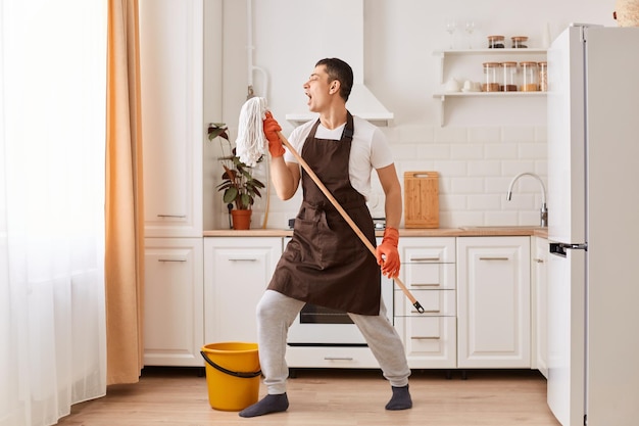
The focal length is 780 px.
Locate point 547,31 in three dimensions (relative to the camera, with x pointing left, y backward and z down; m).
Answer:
(-1.38, -4.71, -1.10)

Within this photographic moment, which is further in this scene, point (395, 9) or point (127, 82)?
point (395, 9)

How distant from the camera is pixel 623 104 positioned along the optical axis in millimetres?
2902

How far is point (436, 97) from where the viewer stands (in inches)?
187

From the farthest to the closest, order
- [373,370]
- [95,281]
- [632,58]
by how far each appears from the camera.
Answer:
[373,370], [95,281], [632,58]

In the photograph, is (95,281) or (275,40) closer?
(95,281)

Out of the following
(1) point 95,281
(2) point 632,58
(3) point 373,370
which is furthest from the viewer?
(3) point 373,370

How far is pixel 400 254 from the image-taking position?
13.6 ft

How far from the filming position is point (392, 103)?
4.79 meters

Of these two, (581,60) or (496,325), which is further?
(496,325)

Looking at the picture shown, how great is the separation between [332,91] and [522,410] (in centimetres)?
167

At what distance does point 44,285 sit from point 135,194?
0.93 meters

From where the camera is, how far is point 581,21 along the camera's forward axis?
472 cm

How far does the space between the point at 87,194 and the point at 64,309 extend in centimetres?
55

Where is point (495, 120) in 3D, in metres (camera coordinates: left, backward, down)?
(-1.08, -4.77, -0.57)

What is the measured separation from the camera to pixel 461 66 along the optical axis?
4.78m

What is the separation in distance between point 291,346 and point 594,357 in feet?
5.68

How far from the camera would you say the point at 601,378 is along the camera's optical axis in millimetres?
2926

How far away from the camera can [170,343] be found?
4.20 m

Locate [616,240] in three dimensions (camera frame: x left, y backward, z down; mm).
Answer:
(-1112, -2916, 103)

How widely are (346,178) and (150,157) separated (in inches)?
52.6

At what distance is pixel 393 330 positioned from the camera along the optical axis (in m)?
3.47

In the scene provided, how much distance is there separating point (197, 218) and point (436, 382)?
5.09 ft
